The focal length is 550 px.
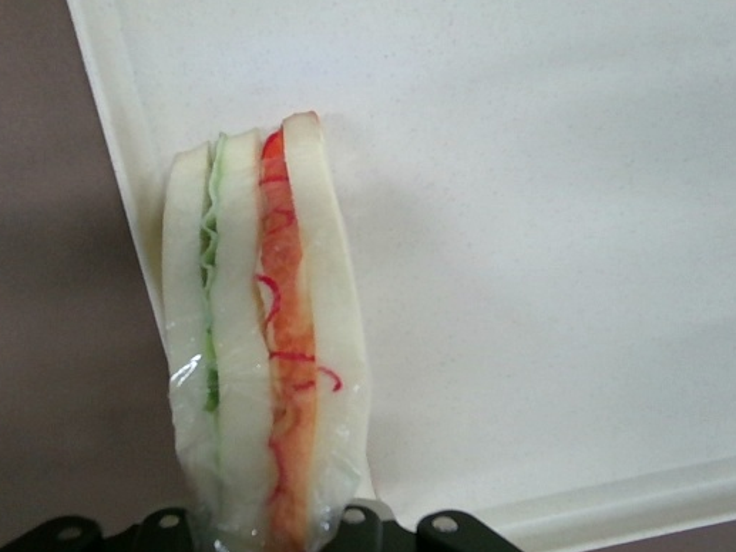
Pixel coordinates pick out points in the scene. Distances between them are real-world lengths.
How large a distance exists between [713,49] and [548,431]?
145mm

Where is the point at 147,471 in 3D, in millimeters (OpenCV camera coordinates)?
(-83, 74, 203)

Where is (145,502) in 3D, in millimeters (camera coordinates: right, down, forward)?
(-85, 87, 206)

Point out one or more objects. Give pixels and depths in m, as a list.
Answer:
- tray (571, 148): 0.190 m
- sandwich (261, 347): 0.134 m

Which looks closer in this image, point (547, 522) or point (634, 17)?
point (634, 17)

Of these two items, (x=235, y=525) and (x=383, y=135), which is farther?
(x=383, y=135)

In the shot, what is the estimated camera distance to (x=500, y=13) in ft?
0.586

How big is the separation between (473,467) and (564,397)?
4.4 cm

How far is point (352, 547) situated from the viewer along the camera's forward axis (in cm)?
10.4

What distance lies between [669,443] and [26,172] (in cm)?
25.5

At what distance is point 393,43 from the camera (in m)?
0.177

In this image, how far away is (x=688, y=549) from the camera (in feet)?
0.765

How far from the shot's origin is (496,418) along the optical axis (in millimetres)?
210

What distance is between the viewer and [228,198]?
161mm

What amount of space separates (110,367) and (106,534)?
69mm

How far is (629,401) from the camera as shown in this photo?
0.214m

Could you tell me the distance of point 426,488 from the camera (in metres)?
0.213

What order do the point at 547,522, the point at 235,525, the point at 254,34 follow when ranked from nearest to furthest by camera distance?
the point at 235,525 → the point at 254,34 → the point at 547,522
